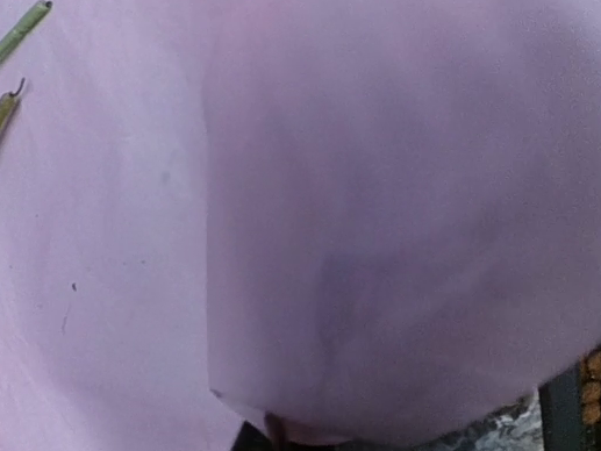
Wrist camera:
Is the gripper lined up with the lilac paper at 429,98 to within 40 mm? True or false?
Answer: False
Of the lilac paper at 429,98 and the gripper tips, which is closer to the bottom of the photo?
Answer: The gripper tips
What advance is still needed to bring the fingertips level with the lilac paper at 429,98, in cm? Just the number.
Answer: 1.3
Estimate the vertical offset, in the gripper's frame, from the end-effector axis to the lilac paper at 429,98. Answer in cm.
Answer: up 7.8
